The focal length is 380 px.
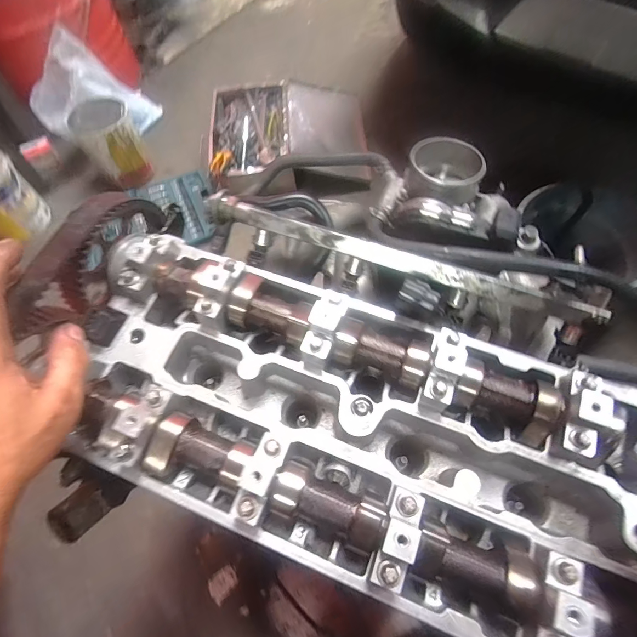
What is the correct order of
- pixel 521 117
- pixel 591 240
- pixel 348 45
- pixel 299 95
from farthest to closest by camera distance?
pixel 348 45, pixel 299 95, pixel 521 117, pixel 591 240

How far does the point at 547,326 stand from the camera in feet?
1.090

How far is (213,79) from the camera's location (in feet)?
4.825

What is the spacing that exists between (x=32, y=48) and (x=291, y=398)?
60.03 inches

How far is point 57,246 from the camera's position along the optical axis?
28.6 cm

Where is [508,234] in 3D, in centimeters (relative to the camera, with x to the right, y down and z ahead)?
(15.6, -6.9, 31.1)

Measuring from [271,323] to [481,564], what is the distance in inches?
8.48

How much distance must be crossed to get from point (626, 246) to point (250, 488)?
91.2 centimetres

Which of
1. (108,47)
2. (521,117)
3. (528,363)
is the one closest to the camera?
(528,363)

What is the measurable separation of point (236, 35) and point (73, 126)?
0.897 meters

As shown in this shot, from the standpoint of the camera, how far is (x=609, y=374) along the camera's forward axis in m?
0.473

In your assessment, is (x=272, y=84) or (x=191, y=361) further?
(x=272, y=84)

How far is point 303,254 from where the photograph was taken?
15.36 inches

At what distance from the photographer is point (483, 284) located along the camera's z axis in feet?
1.018

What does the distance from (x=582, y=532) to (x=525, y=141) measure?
1.047 meters

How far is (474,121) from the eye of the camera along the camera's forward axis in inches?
47.65

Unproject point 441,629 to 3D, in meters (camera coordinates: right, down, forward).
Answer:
(0.074, 0.187, 0.228)

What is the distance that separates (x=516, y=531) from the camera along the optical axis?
248mm

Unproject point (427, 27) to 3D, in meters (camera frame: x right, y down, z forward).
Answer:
(0.357, -0.954, 1.241)

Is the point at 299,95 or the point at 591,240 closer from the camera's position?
the point at 591,240

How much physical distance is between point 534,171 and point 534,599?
1.087 metres

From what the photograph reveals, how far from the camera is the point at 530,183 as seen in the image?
105.6 centimetres

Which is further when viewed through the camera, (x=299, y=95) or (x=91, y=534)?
(x=299, y=95)
